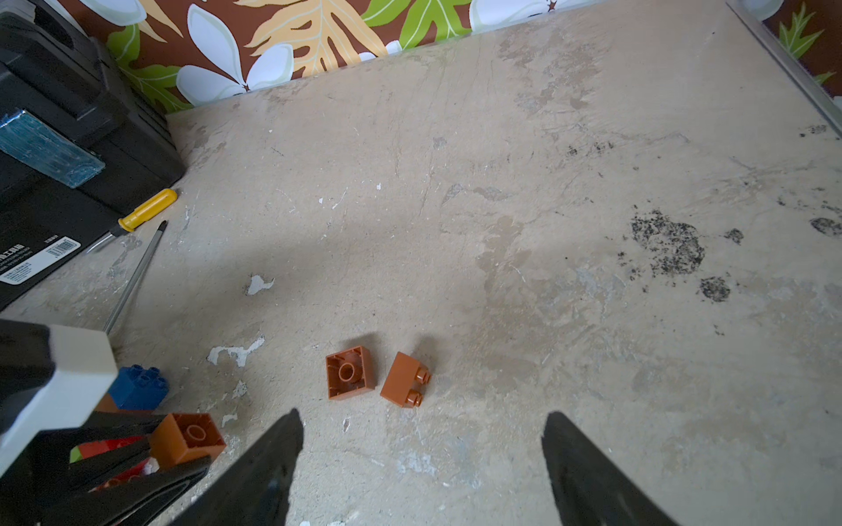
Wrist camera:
horizontal and vertical fingertip correction for the brick at [187, 438] (centimetres; count right and up as positive): -15.7, -10.0
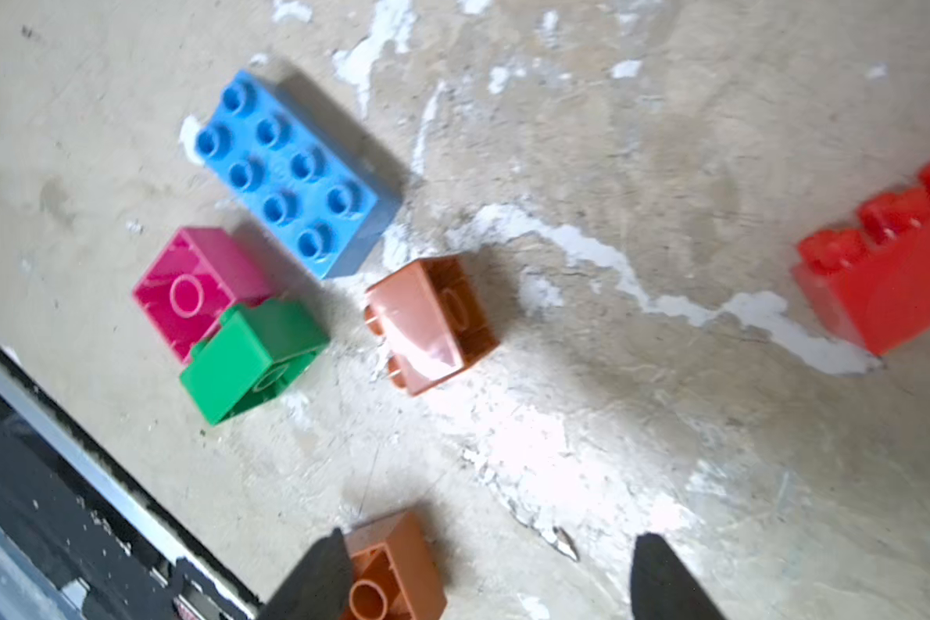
horizontal and vertical fingertip correction for the orange-brown brick (centimetres; use signs: + is right and up): -3.1, -7.2
